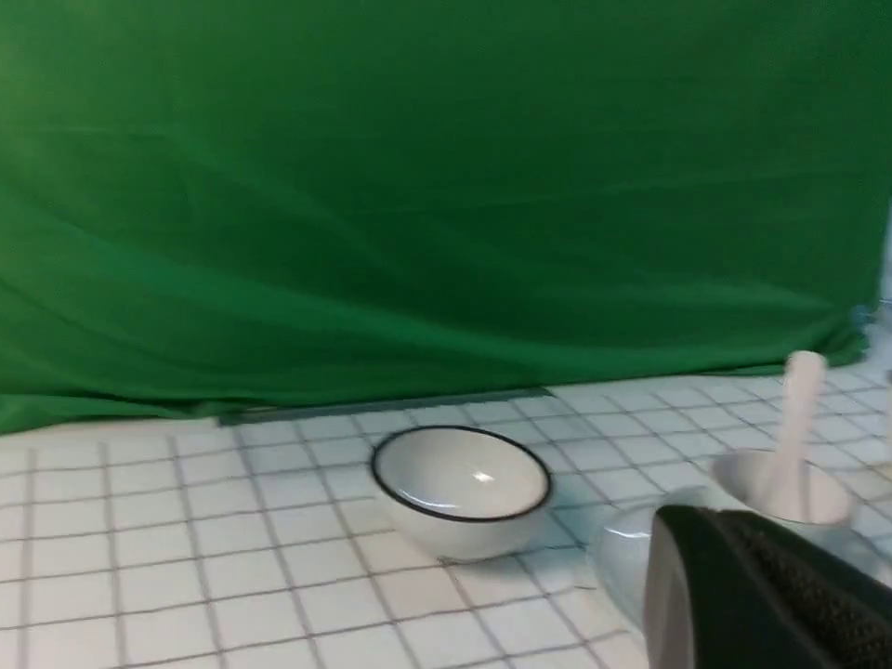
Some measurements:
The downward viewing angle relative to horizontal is 21°.
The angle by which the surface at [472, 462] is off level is 46°.
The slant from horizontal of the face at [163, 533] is 0°.
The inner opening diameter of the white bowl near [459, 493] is 10 cm.
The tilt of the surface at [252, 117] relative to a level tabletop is 90°.
